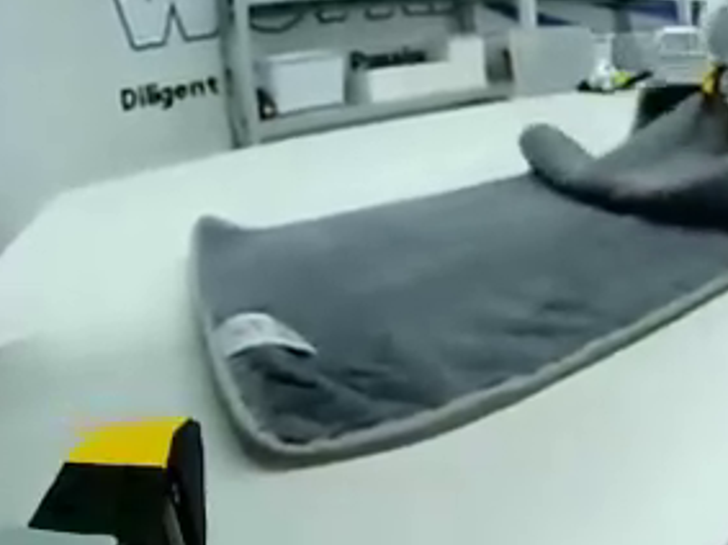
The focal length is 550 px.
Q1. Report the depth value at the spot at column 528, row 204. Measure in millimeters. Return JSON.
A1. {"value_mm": 469}

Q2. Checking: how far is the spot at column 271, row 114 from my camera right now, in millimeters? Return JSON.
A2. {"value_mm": 2495}

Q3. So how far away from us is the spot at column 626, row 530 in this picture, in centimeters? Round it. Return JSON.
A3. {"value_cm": 15}

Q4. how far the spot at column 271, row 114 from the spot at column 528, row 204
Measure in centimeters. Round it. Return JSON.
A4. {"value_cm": 222}

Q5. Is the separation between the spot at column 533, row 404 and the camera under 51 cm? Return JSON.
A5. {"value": true}

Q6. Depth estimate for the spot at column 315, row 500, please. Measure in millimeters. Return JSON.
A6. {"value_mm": 194}

